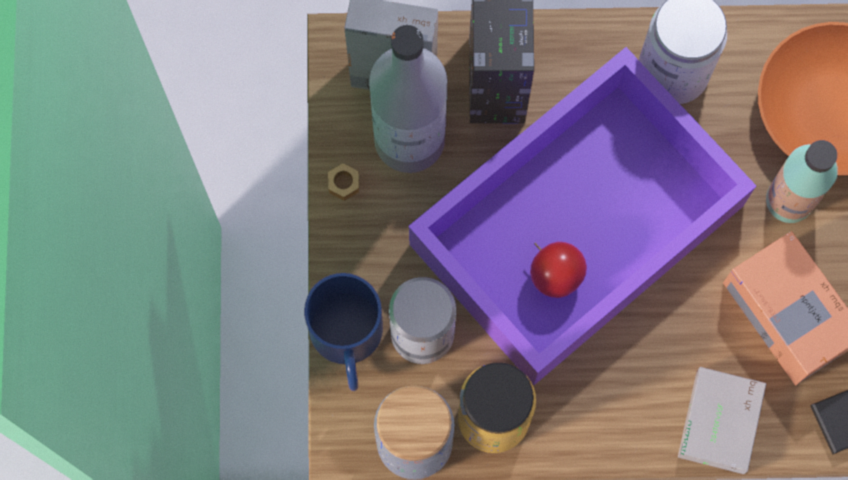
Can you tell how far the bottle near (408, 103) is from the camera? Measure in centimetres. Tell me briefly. Maybe 177 cm.
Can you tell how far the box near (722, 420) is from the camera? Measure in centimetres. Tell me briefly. 187 cm from the camera.
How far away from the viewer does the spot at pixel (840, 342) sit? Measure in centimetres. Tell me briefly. It's 185 cm away.
